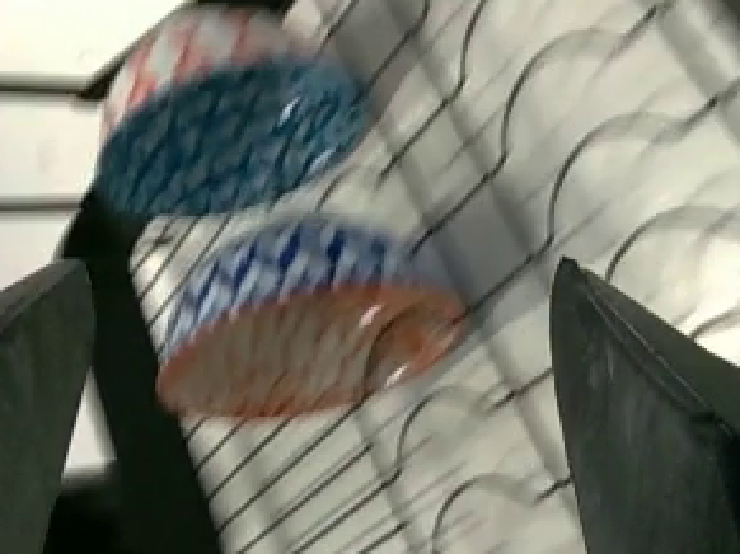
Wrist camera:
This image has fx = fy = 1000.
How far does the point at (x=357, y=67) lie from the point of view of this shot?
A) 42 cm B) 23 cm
A
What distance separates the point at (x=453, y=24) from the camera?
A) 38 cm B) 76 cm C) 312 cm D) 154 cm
A
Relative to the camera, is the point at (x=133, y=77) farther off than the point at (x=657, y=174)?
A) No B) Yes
B
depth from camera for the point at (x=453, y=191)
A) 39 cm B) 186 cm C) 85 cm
A
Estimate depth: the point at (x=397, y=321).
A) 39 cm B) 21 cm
A
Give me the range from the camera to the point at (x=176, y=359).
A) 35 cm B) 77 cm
A
